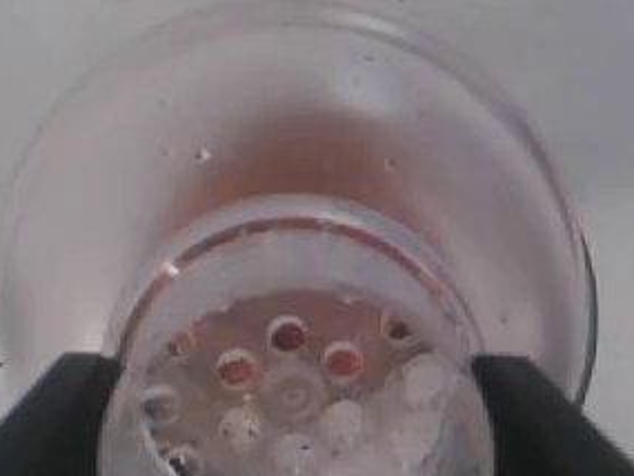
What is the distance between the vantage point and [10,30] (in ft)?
1.071

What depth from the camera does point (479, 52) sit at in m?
0.350

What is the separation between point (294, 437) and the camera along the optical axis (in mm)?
101

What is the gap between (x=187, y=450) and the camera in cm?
10.4

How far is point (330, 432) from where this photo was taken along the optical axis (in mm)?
101

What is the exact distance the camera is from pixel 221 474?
9.1cm

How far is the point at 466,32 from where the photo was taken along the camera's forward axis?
0.349m
